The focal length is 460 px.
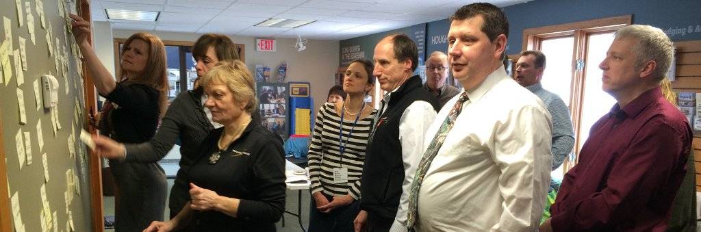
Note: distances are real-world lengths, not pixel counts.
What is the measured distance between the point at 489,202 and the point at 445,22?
5.36 m

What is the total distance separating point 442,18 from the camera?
6.36 metres

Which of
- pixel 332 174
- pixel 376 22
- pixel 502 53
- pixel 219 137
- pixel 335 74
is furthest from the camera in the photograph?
pixel 335 74

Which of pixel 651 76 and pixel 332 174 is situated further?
pixel 332 174

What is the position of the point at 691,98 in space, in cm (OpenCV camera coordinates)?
(254, -13, 341)

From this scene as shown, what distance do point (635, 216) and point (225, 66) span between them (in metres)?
1.45

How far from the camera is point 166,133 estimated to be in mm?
1684

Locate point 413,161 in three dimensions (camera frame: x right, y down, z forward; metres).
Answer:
(0.24, 0.17, 1.73)

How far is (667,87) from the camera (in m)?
1.77

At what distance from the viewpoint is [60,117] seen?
4.34 feet

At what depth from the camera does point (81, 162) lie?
66.7 inches

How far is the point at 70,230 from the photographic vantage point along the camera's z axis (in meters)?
1.38

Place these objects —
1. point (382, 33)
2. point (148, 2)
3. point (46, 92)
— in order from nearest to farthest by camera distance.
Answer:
point (46, 92) < point (148, 2) < point (382, 33)

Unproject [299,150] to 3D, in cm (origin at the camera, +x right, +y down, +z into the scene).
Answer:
(-70, 47, 632)

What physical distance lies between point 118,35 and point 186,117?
764cm

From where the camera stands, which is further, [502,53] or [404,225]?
[404,225]

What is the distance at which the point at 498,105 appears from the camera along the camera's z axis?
4.13 ft

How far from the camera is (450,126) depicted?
1.43m

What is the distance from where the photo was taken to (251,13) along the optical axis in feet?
19.9

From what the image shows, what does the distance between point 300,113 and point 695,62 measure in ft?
18.2

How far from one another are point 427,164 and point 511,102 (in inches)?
13.7

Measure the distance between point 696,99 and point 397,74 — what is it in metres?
2.75

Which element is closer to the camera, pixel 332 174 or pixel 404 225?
pixel 404 225
